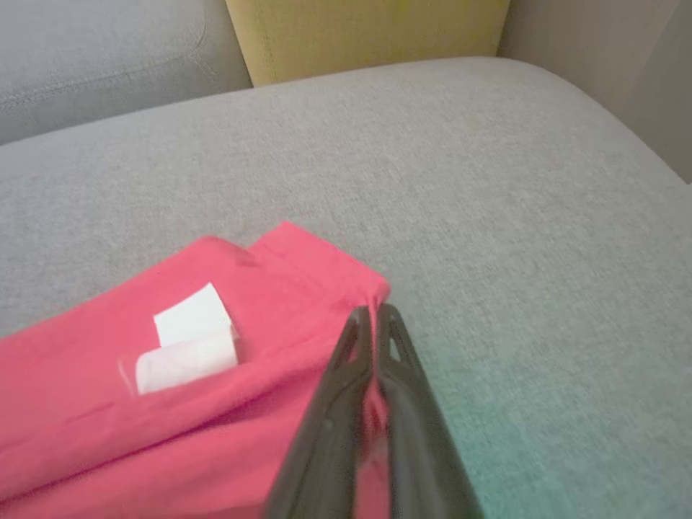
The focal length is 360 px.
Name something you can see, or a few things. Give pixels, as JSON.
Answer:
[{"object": "white tag", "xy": [189, 346]}]

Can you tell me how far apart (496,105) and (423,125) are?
66mm

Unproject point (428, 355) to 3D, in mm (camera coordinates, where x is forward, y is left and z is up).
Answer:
(154, -37, -43)

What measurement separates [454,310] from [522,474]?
7.3cm

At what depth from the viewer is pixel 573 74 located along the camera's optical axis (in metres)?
0.371

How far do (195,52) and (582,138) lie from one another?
1.392ft

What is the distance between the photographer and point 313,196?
0.697 feet

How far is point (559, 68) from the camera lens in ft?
1.258

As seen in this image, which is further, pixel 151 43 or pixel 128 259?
pixel 151 43

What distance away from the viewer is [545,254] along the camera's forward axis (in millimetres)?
184

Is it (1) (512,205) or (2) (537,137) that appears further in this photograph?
(2) (537,137)

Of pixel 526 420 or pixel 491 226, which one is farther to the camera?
pixel 491 226

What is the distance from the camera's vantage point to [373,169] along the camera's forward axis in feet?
0.742

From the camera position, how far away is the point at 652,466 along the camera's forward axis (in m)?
0.126

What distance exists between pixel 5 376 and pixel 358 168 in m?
0.197

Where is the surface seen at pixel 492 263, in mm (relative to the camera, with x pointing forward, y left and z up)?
(181, -76, -2)

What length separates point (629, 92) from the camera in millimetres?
317

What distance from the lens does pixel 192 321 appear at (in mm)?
146
